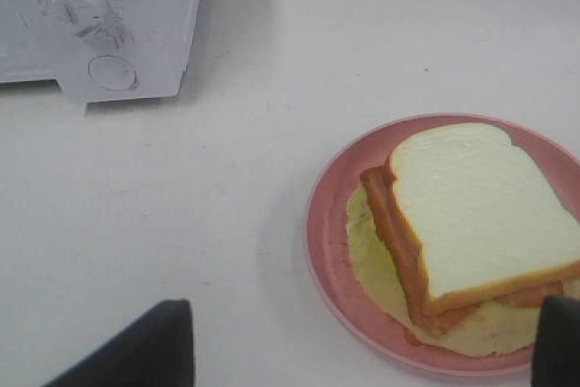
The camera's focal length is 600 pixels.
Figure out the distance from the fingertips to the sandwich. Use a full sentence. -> The separation between the fingertips and the sandwich measures 260 millimetres.
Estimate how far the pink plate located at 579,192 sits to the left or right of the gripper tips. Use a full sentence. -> In the left-right direction, the pink plate is displaced from the claw by 156 millimetres to the right.
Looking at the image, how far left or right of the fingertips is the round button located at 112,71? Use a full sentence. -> The left/right displacement of the round button located at 112,71 relative to the tool tip is 194 millimetres to the left.
